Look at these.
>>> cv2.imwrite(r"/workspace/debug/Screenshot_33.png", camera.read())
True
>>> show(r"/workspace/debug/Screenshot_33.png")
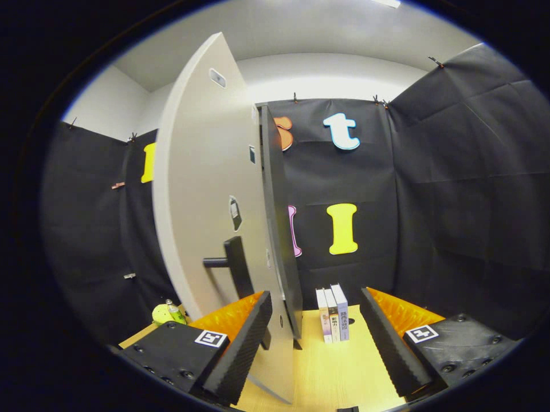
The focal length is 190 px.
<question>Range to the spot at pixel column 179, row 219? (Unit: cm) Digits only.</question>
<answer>12.2</answer>
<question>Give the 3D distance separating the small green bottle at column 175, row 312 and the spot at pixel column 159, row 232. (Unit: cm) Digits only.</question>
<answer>81.3</answer>
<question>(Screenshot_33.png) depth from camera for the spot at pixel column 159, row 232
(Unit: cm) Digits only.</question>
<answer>11.0</answer>
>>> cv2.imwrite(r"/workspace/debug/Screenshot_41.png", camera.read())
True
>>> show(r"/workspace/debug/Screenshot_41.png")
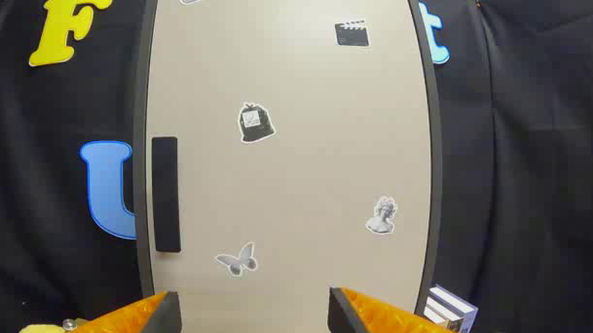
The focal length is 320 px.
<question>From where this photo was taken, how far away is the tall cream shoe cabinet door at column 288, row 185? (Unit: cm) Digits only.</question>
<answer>36.4</answer>
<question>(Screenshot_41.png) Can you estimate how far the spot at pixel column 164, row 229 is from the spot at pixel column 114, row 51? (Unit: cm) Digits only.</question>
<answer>70.4</answer>
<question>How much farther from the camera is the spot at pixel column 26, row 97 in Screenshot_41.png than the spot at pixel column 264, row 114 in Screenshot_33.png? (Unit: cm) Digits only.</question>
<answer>23.0</answer>
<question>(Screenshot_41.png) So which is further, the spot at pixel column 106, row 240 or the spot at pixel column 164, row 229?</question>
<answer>spot at pixel column 106, row 240</answer>
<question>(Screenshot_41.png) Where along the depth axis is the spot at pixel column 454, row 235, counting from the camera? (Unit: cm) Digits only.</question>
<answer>98.2</answer>
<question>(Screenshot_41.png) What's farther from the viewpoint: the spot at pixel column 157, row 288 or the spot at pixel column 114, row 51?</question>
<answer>spot at pixel column 114, row 51</answer>
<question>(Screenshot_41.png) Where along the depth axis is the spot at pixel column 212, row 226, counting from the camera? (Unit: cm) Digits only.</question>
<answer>35.2</answer>
